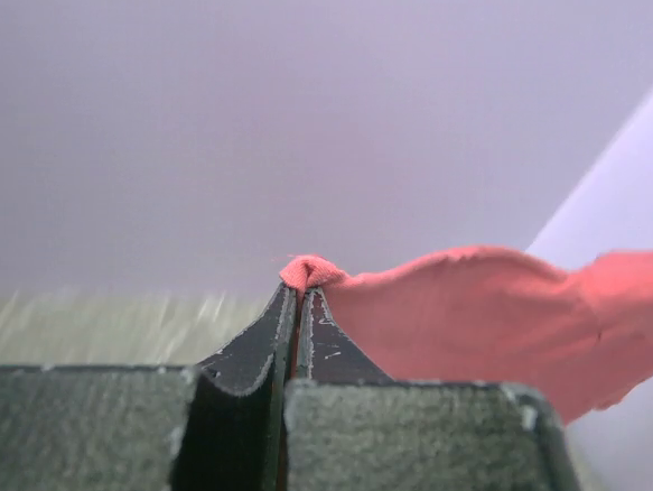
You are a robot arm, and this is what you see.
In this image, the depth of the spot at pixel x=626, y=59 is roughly 0.752 meters.
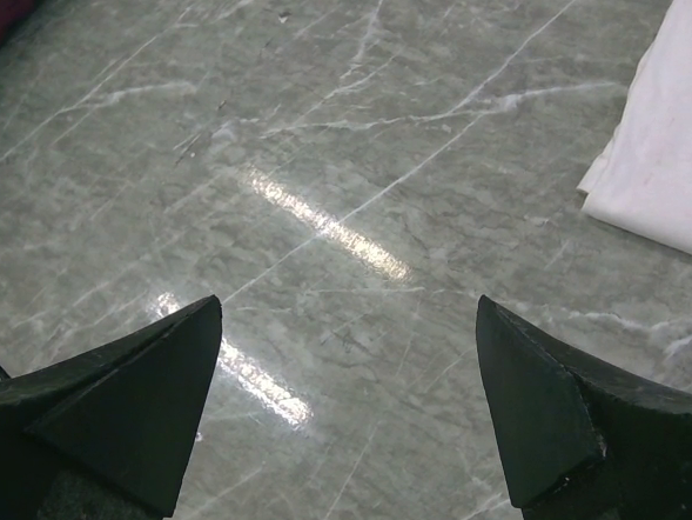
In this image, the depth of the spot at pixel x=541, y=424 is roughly 0.092 meters.
